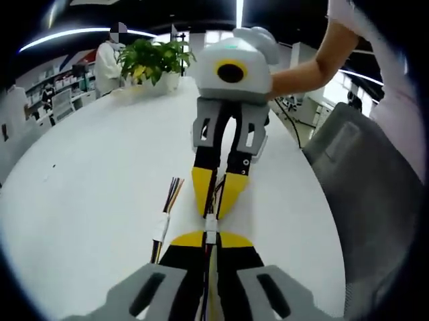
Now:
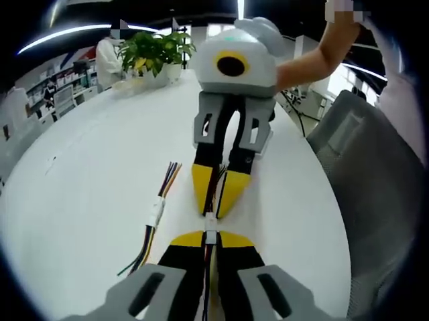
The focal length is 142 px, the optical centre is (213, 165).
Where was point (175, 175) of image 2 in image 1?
[178, 191]
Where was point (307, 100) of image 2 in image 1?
[303, 107]
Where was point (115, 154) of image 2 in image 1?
[117, 166]
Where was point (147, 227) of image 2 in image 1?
[155, 241]
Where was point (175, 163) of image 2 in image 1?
[178, 178]
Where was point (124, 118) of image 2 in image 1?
[123, 128]
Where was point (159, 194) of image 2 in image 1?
[164, 211]
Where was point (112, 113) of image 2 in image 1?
[112, 122]
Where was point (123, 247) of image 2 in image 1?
[130, 260]
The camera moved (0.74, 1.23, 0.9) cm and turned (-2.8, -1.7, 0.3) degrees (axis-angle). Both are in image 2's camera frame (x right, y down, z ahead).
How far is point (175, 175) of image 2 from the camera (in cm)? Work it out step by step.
Match in image 1: (178, 191)
Lens distortion: small
Without the rotation = (178, 191) rotated by (2.8, 1.7, -0.3) degrees = (183, 184)
Shift in y = 184 - 175 = 9 px, too small to triangulate
Depth by eye ≈ 17.6 cm
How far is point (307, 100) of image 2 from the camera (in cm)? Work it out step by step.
Match in image 1: (303, 107)
Lens distortion: too large to triangulate
Depth by eye ≈ 253.6 cm
